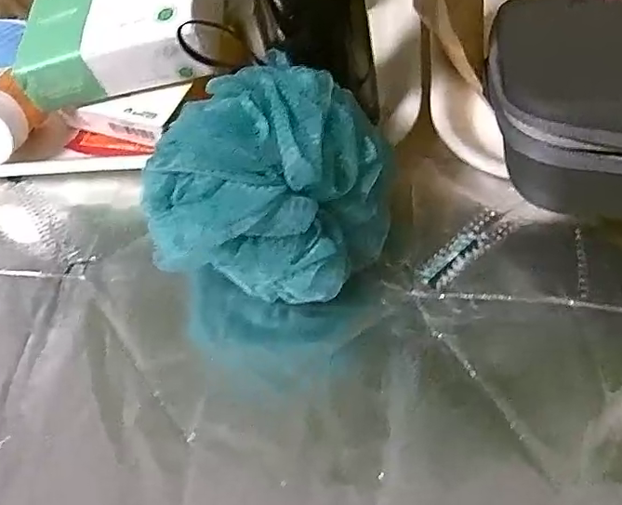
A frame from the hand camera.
Q1. What is the distance between the point at (350, 279) and the point at (284, 346), measured point to point?
(A) 10.2 centimetres
(B) 2.7 centimetres
(C) 19.8 centimetres
(D) 5.3 centimetres
A1. (D)

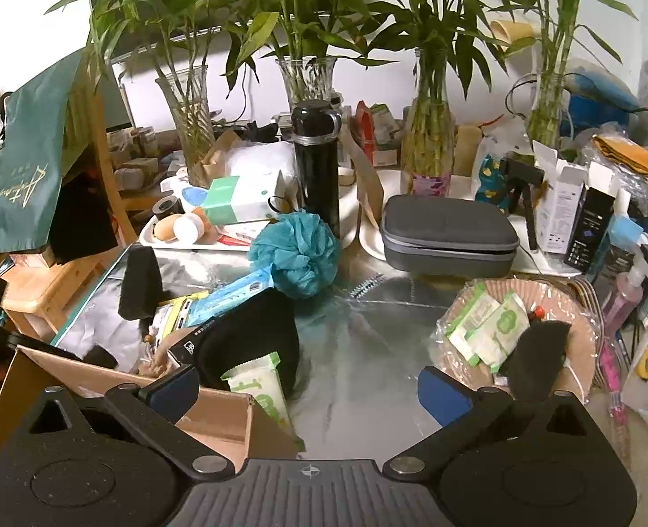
Q2. What is the distance between the point at (460, 32) and the point at (559, 170), measured point to point?
(A) 17.1 centimetres
(B) 40.8 centimetres
(C) 26.4 centimetres
(D) 11.1 centimetres
A2. (C)

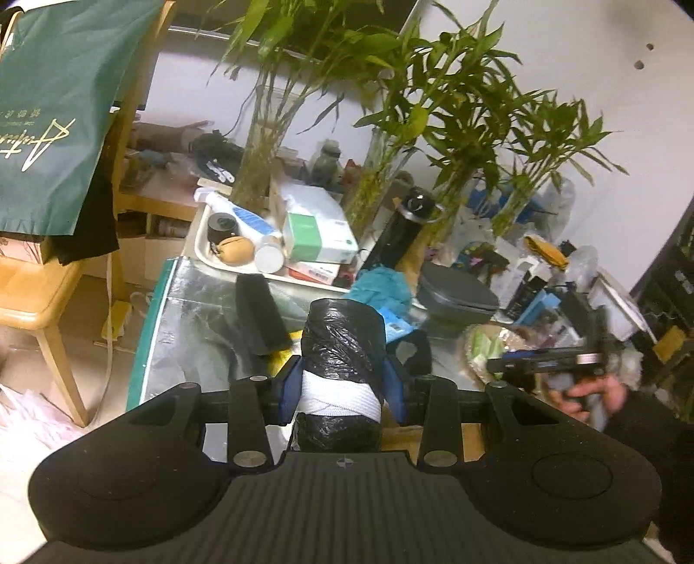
Q3. What is the distance between the point at (548, 49) and the point at (152, 84), measured point to point?
(A) 155.9 centimetres
(B) 95.5 centimetres
A3. (A)

